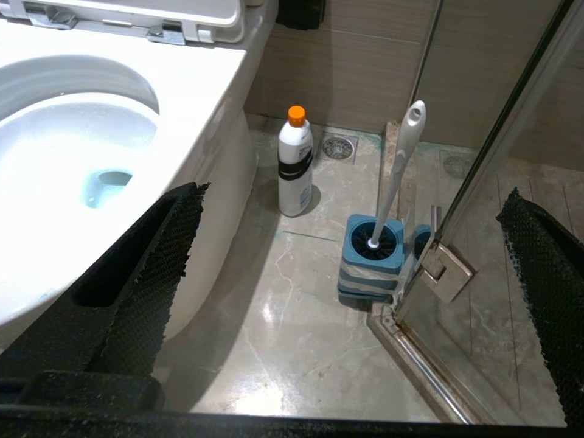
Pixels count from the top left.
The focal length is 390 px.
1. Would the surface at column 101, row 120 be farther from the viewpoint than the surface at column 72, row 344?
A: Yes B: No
A
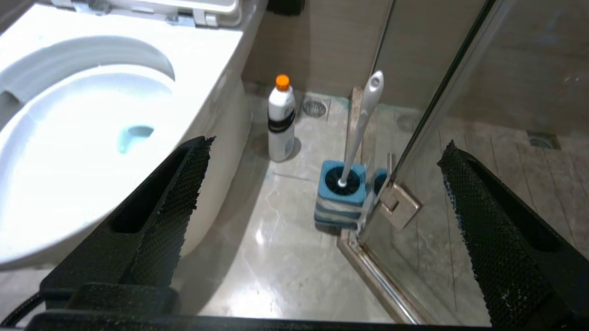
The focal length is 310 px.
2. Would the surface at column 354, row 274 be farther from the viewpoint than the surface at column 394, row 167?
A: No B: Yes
B
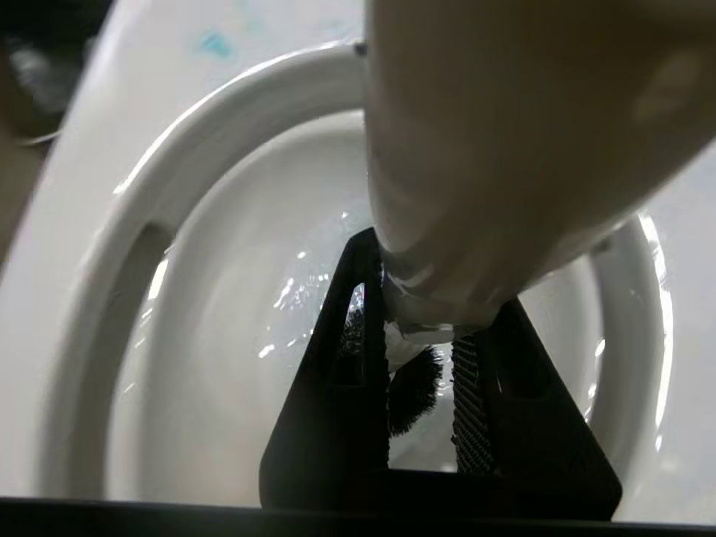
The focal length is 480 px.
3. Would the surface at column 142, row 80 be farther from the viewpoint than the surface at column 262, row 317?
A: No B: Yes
A
